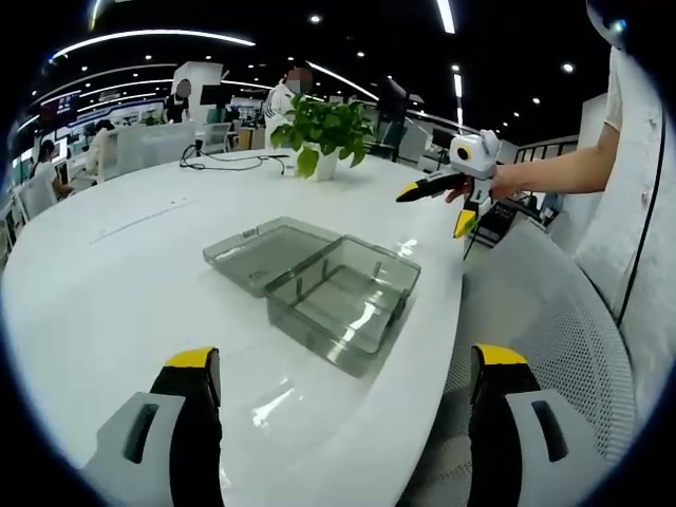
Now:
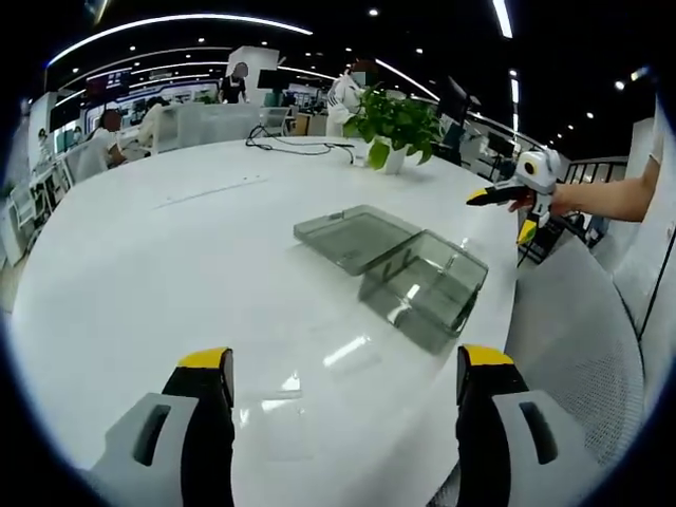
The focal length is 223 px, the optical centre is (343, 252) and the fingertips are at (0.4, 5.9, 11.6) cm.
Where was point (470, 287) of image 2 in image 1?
[399, 294]
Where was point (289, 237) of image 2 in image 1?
[203, 262]
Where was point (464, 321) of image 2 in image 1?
[395, 332]
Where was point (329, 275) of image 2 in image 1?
[239, 299]
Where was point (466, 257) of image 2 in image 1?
[395, 259]
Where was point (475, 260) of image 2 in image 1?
[405, 261]
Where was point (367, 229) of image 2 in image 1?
[285, 243]
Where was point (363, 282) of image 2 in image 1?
[269, 304]
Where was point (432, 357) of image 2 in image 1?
[356, 379]
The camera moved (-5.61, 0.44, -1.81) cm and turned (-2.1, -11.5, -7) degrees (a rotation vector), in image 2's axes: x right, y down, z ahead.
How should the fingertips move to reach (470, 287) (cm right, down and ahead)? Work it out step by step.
In image 1: (399, 294)
Lens distortion: too large to triangulate
Depth by eye: about 28.9 cm
Right of the camera: about 18.9 cm
Down from the camera: about 5.3 cm
From the fingertips = (right, down, depth) - fingertips = (18.9, 5.3, 28.9) - (0.4, 5.9, 11.6) = (18.5, -0.6, 17.3) cm
Between the fingers? no
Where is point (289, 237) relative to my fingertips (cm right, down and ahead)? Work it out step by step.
In image 1: (203, 262)
Lens distortion: too large to triangulate
Depth by eye: about 32.1 cm
Right of the camera = (x - centre x) * depth / focal length = (289 - 343) * 32.1 / 223 = -7.8 cm
Down from the camera = (y - centre y) * depth / focal length = (237 - 252) * 32.1 / 223 = -2.2 cm
From the fingertips = (right, down, depth) - fingertips = (-7.8, -2.2, 32.1) - (0.4, 5.9, 11.6) = (-8.2, -8.1, 20.5) cm
Between the fingers? no
